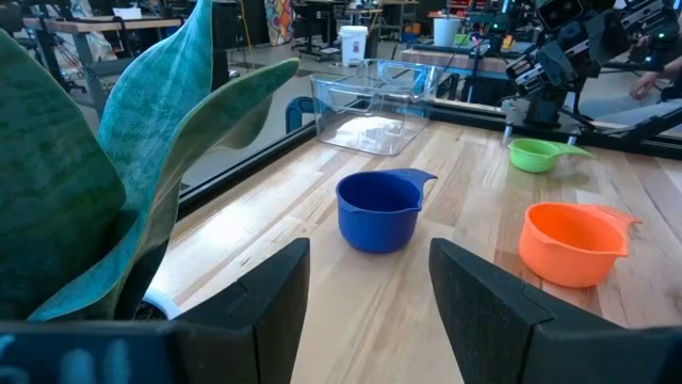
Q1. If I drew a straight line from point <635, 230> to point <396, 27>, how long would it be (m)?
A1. Roughly 5.284 m.

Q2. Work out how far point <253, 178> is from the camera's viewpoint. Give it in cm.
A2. Roughly 47.3 cm.

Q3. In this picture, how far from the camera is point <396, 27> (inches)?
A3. Roughly 197.9 in.

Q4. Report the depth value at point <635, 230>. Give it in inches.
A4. Roughly 15.3 in.

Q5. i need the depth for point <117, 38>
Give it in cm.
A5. Roughly 325.5 cm.

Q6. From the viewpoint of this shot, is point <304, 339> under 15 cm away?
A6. No.

